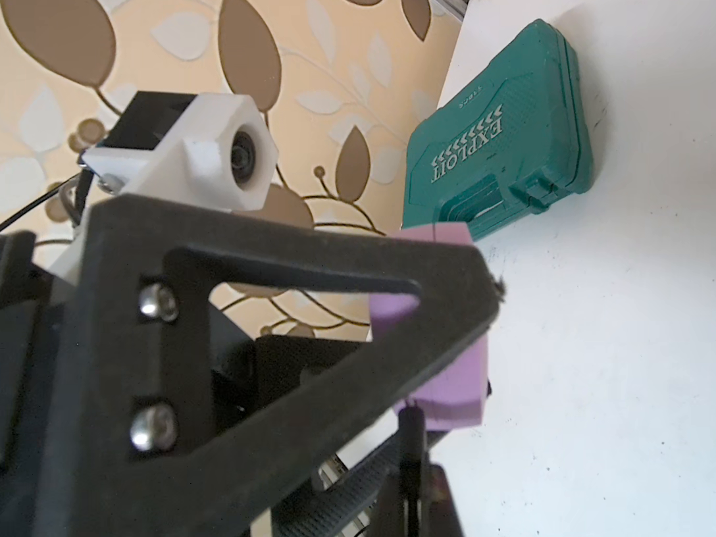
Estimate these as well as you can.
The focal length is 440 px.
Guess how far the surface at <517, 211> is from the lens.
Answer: 42.7 centimeters
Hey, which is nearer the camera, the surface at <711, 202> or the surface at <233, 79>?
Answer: the surface at <711, 202>
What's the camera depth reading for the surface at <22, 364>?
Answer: 9.2 centimeters
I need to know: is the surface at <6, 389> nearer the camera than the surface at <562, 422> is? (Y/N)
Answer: Y
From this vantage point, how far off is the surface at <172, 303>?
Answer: 9.4 centimeters
